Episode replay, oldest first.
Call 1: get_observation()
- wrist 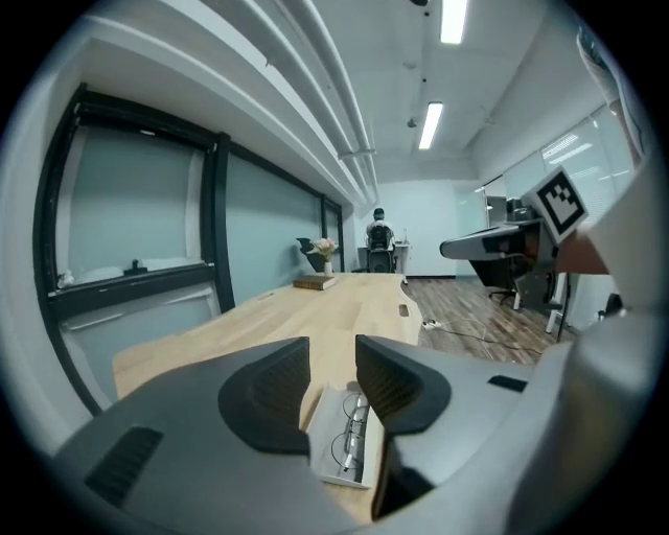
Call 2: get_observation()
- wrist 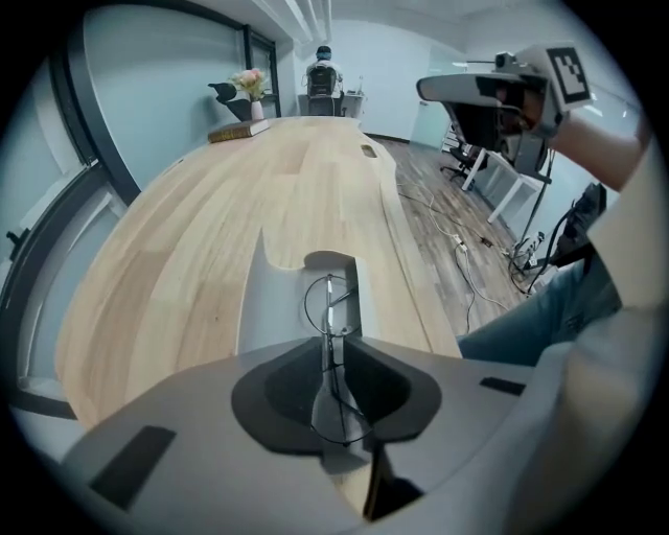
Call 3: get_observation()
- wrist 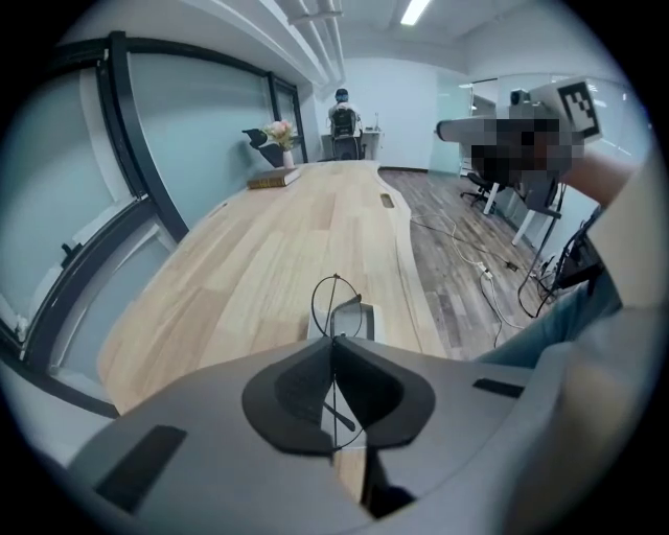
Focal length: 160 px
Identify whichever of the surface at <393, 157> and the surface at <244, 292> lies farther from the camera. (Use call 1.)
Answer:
the surface at <393, 157>
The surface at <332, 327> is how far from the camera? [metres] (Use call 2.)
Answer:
about 0.13 m
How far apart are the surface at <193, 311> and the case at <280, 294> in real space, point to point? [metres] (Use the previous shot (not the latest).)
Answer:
about 0.09 m
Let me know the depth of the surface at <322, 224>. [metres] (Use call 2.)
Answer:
about 0.19 m
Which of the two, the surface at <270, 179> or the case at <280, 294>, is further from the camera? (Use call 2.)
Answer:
the surface at <270, 179>
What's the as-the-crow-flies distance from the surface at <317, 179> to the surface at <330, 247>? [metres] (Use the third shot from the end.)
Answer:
about 1.05 m
